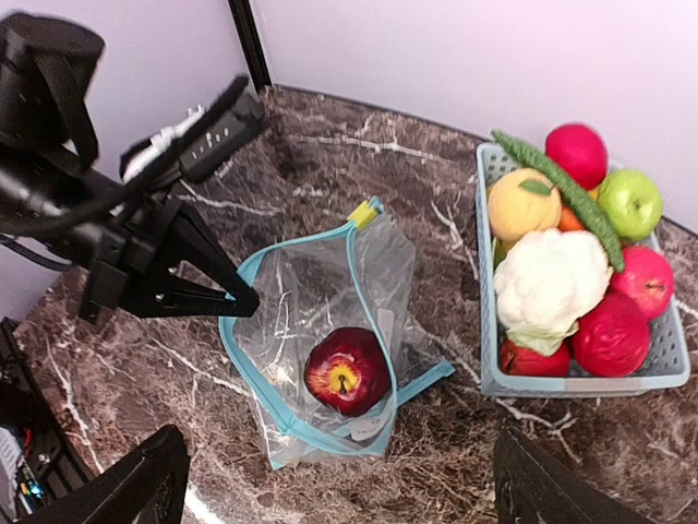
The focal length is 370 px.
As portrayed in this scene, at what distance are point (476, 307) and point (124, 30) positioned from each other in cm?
67.8

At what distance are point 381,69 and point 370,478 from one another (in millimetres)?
613

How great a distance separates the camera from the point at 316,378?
243 mm

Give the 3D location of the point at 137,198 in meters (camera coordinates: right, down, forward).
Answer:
(-0.112, -0.036, 0.186)

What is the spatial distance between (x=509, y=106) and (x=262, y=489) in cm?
60.5

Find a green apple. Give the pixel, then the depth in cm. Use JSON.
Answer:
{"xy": [630, 202], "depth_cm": 29.1}

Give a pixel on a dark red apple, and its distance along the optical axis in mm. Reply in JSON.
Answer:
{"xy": [347, 370], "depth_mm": 236}

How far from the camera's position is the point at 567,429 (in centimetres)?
29.8

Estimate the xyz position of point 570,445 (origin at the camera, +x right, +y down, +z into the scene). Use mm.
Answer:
(228, 180, 289)

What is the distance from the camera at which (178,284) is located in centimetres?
22.7

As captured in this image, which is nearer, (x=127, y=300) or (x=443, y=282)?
(x=127, y=300)

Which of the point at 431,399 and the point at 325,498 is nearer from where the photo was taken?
the point at 325,498

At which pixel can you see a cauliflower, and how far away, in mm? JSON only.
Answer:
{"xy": [552, 278], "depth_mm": 250}

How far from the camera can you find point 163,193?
212mm

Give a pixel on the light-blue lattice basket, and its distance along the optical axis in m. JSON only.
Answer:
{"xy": [577, 384], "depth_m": 0.249}

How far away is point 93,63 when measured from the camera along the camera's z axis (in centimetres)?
14.2

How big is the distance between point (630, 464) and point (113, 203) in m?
0.48

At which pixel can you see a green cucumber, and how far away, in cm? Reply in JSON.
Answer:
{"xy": [581, 201], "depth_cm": 30.8}

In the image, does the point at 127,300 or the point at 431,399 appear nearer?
the point at 127,300

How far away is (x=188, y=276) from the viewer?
46.6 cm

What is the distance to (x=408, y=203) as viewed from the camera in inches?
19.26

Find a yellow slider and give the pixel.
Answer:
(361,213)

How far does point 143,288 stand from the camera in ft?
0.65
